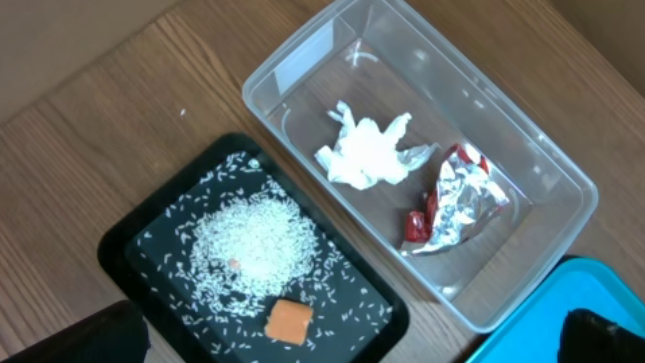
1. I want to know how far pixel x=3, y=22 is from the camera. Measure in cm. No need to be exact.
It's about 39 cm away.
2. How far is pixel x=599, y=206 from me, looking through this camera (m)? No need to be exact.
Depth: 0.50 m.
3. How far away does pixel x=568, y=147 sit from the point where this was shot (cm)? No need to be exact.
Close to 51 cm.
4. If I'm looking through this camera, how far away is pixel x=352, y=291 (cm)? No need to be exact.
About 47 cm.
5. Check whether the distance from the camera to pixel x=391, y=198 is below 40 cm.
No.
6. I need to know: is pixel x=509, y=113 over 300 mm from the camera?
Yes.
